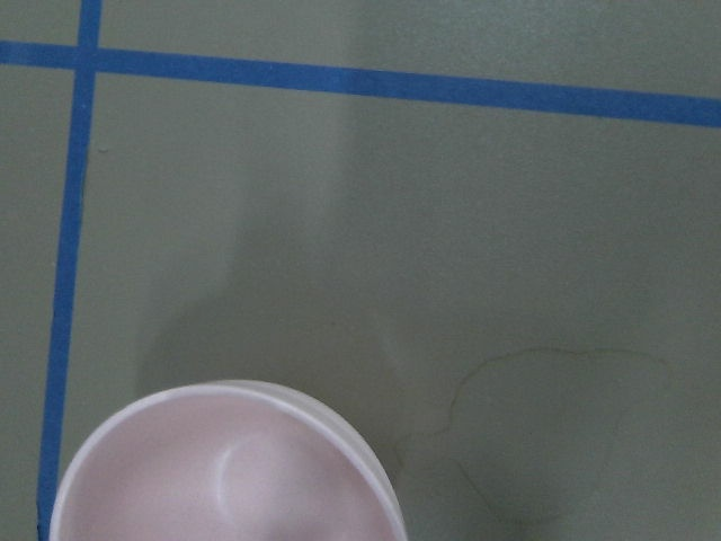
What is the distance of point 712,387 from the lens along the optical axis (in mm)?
193

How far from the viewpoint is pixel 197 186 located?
0.219 meters

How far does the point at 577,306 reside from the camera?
19.8 cm

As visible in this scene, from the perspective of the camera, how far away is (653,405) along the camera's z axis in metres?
0.196

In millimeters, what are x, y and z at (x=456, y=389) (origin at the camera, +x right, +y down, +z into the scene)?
(38, 48, 207)

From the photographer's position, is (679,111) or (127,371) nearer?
(679,111)

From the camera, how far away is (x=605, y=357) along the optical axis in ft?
0.649

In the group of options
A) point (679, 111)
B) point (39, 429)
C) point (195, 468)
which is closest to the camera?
point (679, 111)

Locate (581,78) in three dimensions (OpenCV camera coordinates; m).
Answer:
(0.082, -0.071, 0.193)

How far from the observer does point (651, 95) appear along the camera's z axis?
0.621 ft

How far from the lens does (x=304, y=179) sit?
21.1cm

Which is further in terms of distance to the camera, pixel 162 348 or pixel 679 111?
pixel 162 348

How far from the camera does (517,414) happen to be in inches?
8.04

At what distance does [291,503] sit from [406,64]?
184 millimetres

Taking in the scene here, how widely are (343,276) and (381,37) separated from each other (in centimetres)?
9.5

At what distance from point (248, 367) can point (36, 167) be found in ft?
0.426

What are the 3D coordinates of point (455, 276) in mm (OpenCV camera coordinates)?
(37, 3, 205)

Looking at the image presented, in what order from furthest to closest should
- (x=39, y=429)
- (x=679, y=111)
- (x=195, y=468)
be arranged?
(x=39, y=429), (x=195, y=468), (x=679, y=111)

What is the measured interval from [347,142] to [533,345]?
10.8 cm

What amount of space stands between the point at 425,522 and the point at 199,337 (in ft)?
0.398

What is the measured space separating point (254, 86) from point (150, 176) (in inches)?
2.31

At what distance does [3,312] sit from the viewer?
9.33 inches

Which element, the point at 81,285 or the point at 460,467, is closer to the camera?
the point at 460,467
